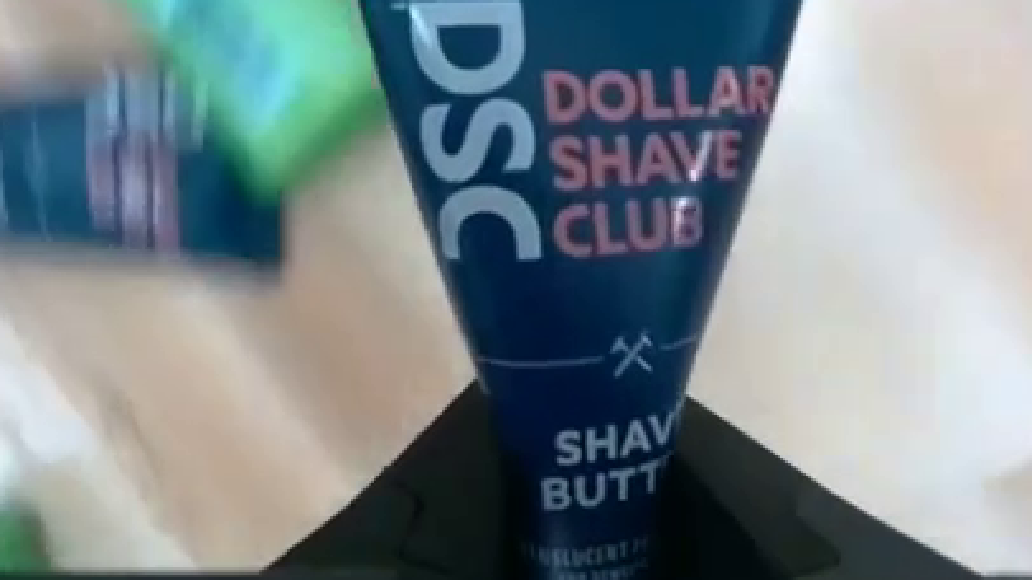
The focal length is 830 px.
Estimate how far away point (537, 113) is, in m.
0.06
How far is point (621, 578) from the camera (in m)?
0.08
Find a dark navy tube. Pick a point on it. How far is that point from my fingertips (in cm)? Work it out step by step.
Where the fingertips would meet: at (575, 406), depth ≈ 10.9 cm
Dark navy tube: at (77, 164), depth ≈ 16.0 cm
Forward = object depth - fingertip depth = 16.0 - 10.9 = 5.1 cm
Right of the fingertips ≈ -9.2 cm
Down from the fingertips ≈ -3.8 cm
Total distance = √(forward² + right² + down²) = √(5.1² + (-9.2)² + (-3.8)²) = 11.2 cm
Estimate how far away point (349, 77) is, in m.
0.14
